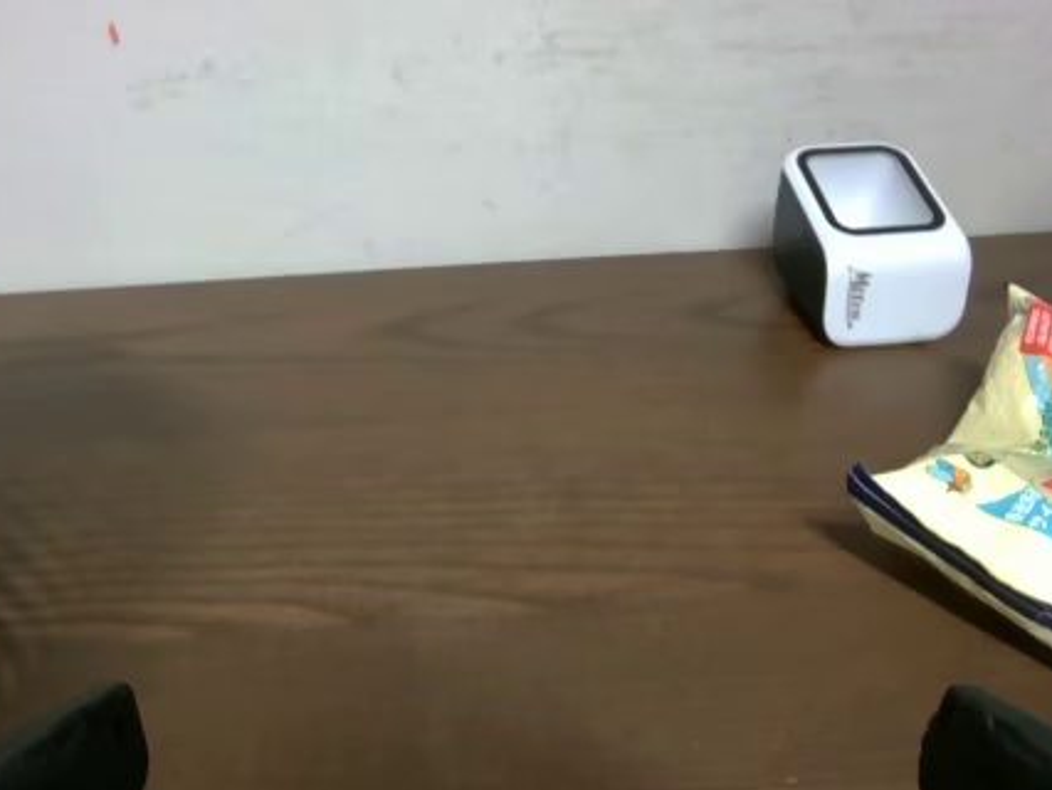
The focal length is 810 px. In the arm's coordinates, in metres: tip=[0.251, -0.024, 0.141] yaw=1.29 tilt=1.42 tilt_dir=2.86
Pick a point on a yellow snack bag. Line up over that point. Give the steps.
Yellow snack bag: pixel (1050, 507)
Spot straight below the gripper: below the picture
Offset right in the picture: about 0.202 m
Offset up in the picture: about 0.183 m
Picture right, in the arm's axes = (cos(yaw), sin(yaw)) = (cos(1.29), sin(1.29)) = (0.277, 0.961)
Picture up, in the arm's axes = (-sin(yaw), cos(yaw)) = (-0.961, 0.277)
Move = offset right * picture right + offset up * picture up = 0.202 * (0.277, 0.961) + 0.183 * (-0.961, 0.277) = (-0.120, 0.245) m
Target = tip + move = (0.251, -0.024) + (-0.120, 0.245) = (0.131, 0.221) m
Distance to move = sqrt((-0.120)^2 + 0.245^2) = 0.273 m
Already lined up (within 0.02 m)? 0.273 >= 0.02, so no
